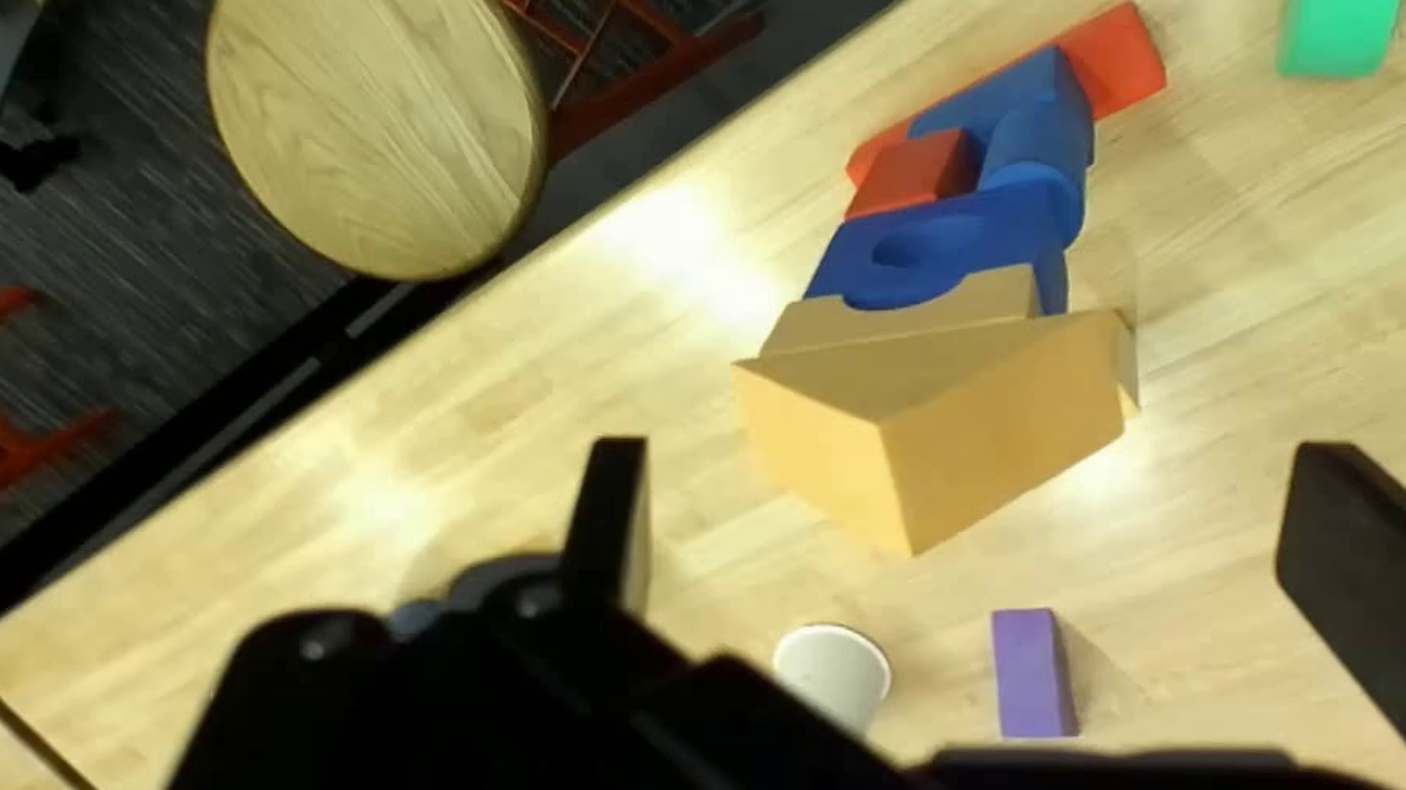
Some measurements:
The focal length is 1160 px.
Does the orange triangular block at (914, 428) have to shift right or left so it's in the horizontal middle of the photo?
left
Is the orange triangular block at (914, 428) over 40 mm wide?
yes
